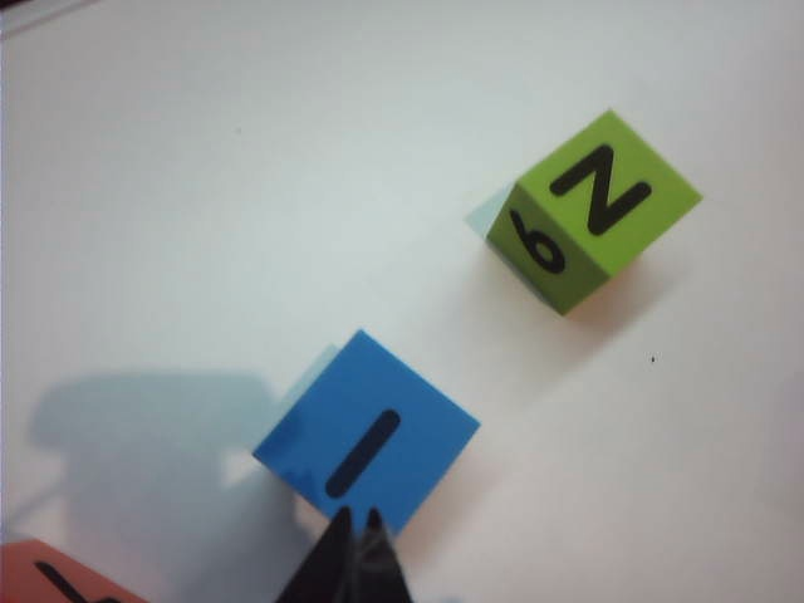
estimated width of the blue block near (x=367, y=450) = 4.7 centimetres
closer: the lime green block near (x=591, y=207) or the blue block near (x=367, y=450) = the blue block
